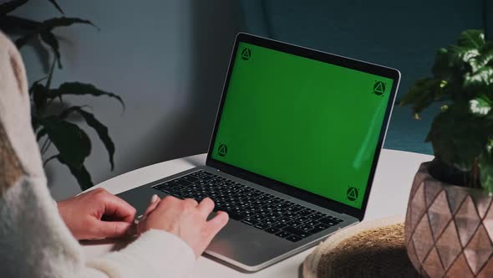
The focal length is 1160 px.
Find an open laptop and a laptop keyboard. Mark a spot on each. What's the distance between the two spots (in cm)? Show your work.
Open laptop: pixel (287, 149), depth ~ 165.7 cm
Laptop keyboard: pixel (251, 205), depth ~ 158.8 cm
Offset across the image ~ 9.1 cm
Depth offset = 165.7 - 158.8 = 6.9 cm
Distance = sqrt(offset across the image**2 + depth offset**2) = sqrt(9.1**2 + 6.9**2) = 11.4 cm
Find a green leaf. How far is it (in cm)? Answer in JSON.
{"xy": [82, 91], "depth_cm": 244.9}
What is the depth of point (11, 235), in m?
1.175
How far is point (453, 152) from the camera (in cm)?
128.3
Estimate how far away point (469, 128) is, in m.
1.281
